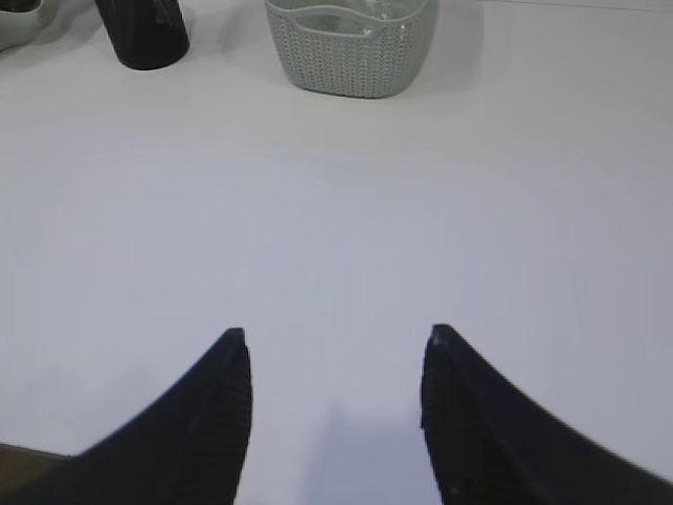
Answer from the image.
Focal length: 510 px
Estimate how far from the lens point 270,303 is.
37.8 centimetres from the camera.

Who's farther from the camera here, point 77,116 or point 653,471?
Looks like point 77,116.

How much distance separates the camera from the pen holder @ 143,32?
Maybe 52.6 centimetres.

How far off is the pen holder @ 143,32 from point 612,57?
Roughly 48.5 centimetres.

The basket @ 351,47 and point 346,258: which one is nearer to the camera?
The closer one is point 346,258.

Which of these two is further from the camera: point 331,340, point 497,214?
Probably point 497,214.

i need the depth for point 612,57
It's roughly 54.6 centimetres from the lens.

